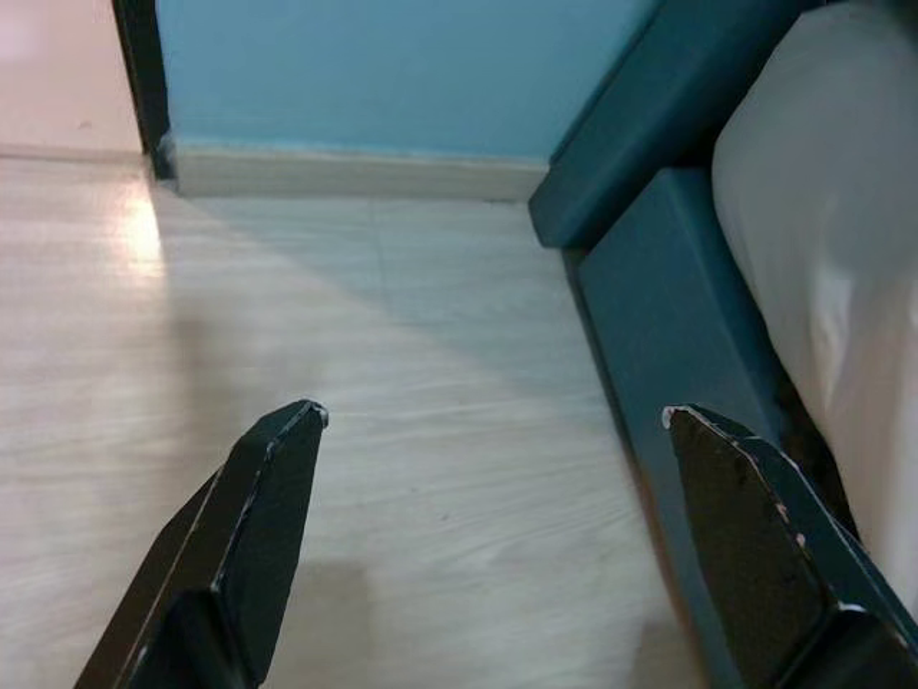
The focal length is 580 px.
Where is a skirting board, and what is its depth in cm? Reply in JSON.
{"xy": [208, 171], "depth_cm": 65.2}
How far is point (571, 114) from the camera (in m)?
0.700
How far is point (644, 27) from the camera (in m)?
0.601
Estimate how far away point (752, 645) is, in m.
0.078
